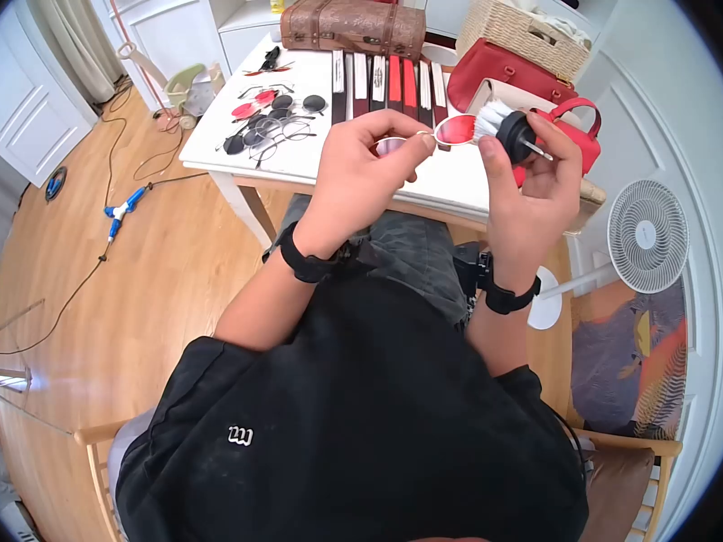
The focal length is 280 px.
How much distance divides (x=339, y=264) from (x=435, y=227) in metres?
0.37

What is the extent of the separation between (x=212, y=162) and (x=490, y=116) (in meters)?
0.48

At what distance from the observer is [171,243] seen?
1055mm

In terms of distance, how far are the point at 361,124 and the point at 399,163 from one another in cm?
4.7

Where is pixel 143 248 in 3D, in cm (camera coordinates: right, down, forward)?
(-102.0, -10.7, 100.7)

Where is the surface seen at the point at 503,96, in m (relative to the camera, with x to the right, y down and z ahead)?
(0.249, -0.295, 0.359)

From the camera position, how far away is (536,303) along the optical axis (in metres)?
1.15

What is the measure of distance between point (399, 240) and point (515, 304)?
0.33 m

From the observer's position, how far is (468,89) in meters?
0.47

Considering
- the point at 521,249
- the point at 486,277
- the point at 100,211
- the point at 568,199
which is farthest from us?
the point at 100,211

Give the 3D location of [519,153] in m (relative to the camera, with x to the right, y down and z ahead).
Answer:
(0.131, -0.095, 0.185)

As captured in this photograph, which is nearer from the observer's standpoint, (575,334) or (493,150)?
(493,150)

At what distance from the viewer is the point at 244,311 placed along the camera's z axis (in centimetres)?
30.6

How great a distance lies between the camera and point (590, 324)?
3.529 ft

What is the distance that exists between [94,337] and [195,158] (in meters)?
1.18

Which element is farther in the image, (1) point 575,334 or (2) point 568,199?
(1) point 575,334

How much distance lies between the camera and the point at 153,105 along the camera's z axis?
1.16 meters

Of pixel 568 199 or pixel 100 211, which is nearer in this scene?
pixel 568 199

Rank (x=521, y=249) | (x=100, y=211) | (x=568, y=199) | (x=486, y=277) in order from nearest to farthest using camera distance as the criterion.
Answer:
(x=568, y=199)
(x=521, y=249)
(x=486, y=277)
(x=100, y=211)

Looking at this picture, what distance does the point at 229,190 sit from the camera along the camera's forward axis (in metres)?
0.62

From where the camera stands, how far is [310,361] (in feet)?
0.90

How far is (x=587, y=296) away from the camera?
114.7 cm

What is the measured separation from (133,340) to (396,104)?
1.33 m
